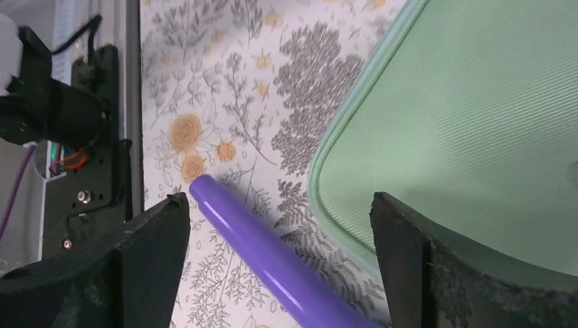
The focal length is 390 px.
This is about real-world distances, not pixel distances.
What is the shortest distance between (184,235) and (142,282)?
41 mm

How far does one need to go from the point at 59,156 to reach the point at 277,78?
0.283 m

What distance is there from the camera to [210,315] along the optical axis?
0.336 m

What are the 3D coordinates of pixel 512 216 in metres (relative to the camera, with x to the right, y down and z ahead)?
(0.102, 0.024, 0.180)

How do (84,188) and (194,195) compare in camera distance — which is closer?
(194,195)

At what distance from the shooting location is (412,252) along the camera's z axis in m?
0.104

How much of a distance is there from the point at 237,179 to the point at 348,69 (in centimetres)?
13.9

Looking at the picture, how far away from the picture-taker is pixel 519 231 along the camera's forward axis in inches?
7.02

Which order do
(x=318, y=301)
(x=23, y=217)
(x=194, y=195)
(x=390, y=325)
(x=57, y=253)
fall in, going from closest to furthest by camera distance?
(x=318, y=301), (x=390, y=325), (x=194, y=195), (x=57, y=253), (x=23, y=217)

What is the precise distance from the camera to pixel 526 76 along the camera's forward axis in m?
0.190

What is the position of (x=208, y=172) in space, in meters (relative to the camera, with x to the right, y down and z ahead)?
(-0.077, 0.008, 0.371)

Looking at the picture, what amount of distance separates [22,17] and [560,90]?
2.235 feet

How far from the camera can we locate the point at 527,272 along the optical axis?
0.075 meters

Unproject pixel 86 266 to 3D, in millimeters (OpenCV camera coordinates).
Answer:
(-41, 21, 78)

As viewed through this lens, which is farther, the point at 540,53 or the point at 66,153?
the point at 66,153

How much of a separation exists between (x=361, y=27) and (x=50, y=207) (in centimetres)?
39.0

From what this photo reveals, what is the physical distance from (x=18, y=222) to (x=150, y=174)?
200 millimetres

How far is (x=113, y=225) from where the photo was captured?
40.0 cm

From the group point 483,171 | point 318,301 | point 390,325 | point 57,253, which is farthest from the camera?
point 57,253

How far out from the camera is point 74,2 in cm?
52.4

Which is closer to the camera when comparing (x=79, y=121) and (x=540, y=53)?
(x=540, y=53)

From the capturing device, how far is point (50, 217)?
0.437 m

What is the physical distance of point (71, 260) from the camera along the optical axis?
0.083 meters
